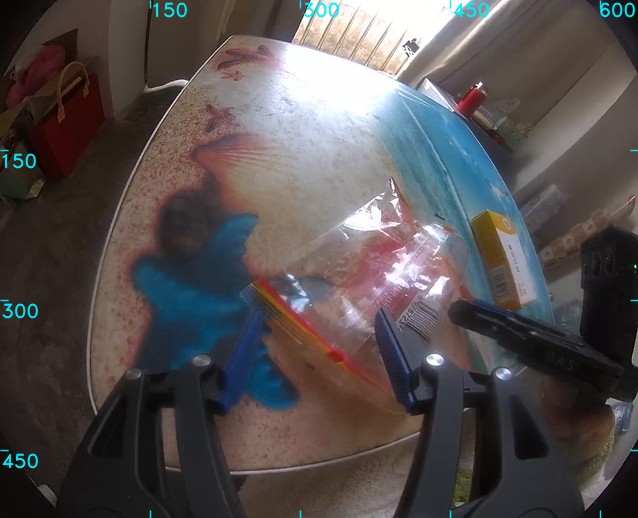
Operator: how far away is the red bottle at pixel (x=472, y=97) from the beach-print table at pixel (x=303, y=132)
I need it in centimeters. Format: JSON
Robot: {"result_cm": 103.5}
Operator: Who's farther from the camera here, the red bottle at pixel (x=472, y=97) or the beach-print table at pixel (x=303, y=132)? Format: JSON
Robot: {"result": "red bottle"}
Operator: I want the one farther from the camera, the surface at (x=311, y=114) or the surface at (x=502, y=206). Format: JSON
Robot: {"result": "surface at (x=502, y=206)"}
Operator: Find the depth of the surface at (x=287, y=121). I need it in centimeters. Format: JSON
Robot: {"result_cm": 21.2}
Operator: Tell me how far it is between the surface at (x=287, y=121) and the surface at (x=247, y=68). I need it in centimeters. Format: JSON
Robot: {"result_cm": 13.6}
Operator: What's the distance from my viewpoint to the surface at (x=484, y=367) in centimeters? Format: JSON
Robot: {"result_cm": 17.5}
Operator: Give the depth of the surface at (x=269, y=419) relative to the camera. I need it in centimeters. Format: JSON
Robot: {"result_cm": 10.6}
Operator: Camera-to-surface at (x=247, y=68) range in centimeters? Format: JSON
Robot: {"result_cm": 24.2}
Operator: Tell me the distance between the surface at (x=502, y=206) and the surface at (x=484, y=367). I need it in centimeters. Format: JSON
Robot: {"result_cm": 30.4}
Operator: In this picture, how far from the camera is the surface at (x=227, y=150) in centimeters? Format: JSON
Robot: {"result_cm": 17.1}
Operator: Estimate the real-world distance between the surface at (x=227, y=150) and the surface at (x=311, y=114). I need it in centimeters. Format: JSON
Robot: {"result_cm": 11.0}
